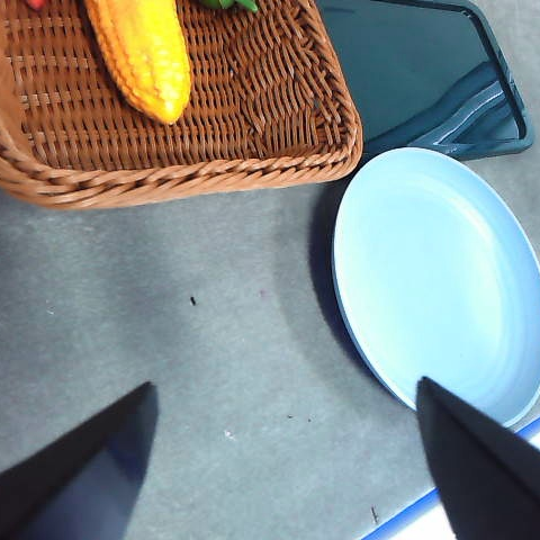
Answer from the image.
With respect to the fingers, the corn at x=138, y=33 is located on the left.
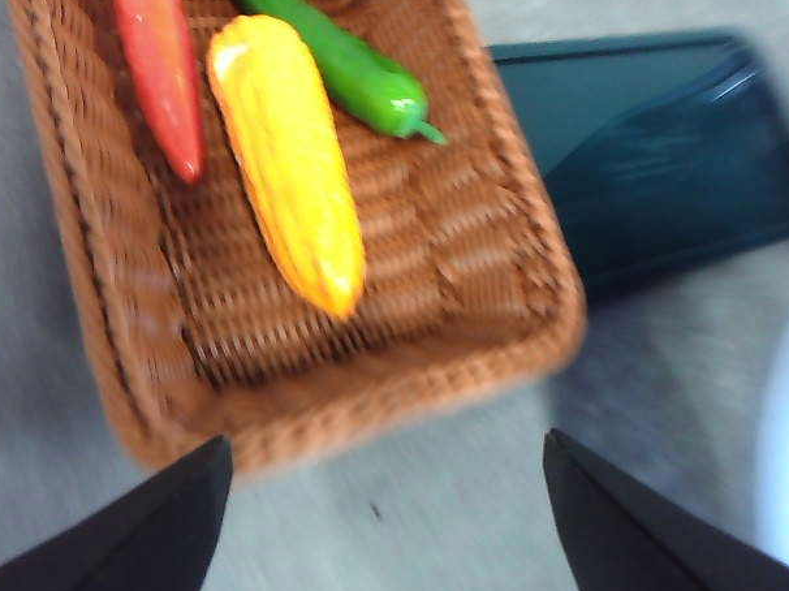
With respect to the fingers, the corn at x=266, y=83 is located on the left.
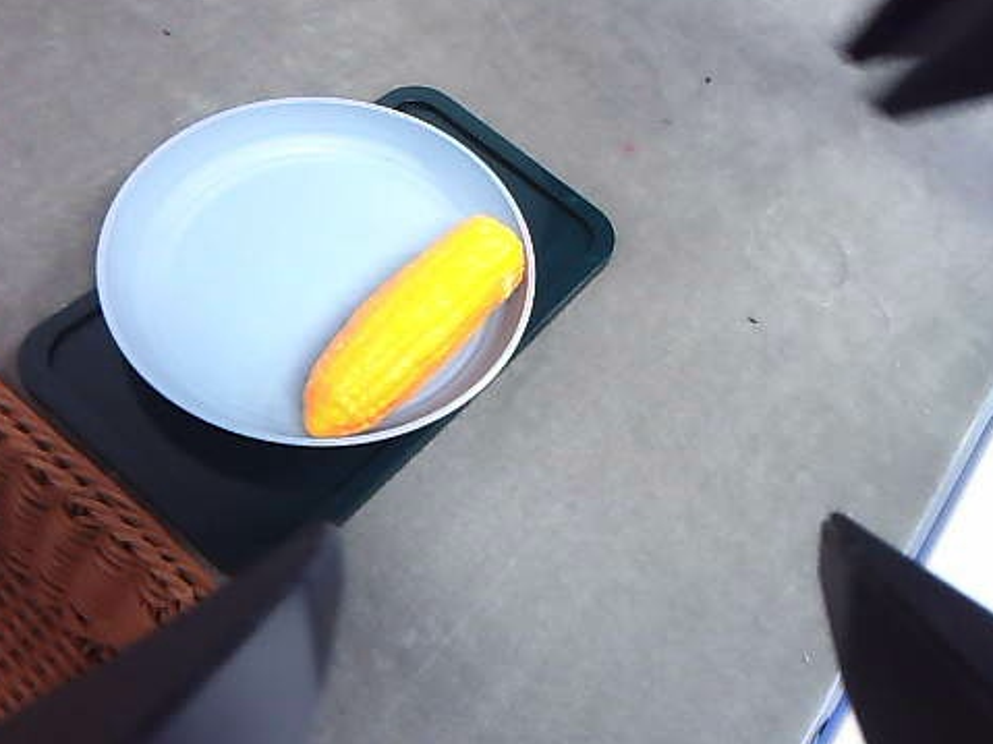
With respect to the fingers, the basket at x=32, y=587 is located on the left.
